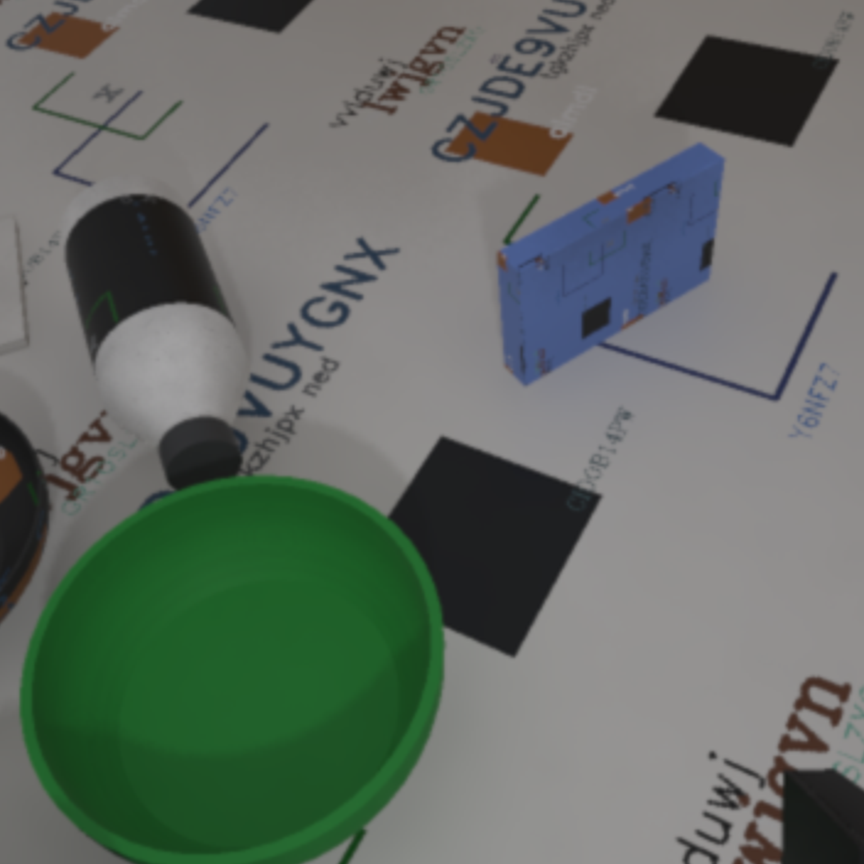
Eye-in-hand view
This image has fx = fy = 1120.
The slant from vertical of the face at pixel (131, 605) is 28 deg.
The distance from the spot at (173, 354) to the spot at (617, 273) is 181 mm.
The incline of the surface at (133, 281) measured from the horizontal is 4 deg.
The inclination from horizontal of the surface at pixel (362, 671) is 0 deg.
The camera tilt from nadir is 39 deg.
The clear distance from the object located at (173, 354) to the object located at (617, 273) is 105 mm.
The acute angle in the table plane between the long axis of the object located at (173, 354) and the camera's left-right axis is 69 deg.
